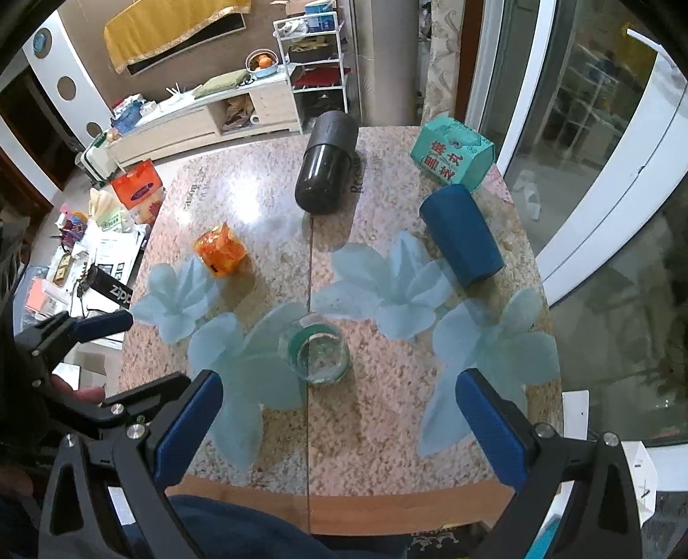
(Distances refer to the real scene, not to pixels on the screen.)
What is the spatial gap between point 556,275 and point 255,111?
1.954 m

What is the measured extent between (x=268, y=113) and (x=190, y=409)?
6.238 ft

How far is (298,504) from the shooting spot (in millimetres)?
241

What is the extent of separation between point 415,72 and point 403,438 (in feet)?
5.739

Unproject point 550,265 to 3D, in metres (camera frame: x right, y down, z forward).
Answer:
(0.637, -0.050, 0.687)

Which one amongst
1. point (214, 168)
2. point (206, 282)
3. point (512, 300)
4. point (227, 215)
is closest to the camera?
point (512, 300)

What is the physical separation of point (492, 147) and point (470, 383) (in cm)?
36.0

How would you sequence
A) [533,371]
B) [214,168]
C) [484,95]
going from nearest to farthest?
[533,371] < [214,168] < [484,95]

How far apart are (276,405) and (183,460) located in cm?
25.0

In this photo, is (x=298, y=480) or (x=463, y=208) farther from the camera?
(x=463, y=208)

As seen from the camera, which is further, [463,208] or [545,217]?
[545,217]

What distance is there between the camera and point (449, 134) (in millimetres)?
330

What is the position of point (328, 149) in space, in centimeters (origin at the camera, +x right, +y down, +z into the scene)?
(-2.2, -18.6, 37.1)

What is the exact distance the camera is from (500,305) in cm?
32.2

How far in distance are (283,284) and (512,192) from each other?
1.456 meters

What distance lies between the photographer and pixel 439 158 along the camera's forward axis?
0.346m

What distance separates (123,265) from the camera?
746mm

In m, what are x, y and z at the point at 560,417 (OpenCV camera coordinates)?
(0.282, 0.174, 0.245)

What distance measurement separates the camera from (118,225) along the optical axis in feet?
2.716

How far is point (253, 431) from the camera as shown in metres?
0.284

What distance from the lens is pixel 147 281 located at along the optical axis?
0.393 m

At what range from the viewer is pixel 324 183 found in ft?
1.162

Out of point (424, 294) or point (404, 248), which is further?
point (404, 248)
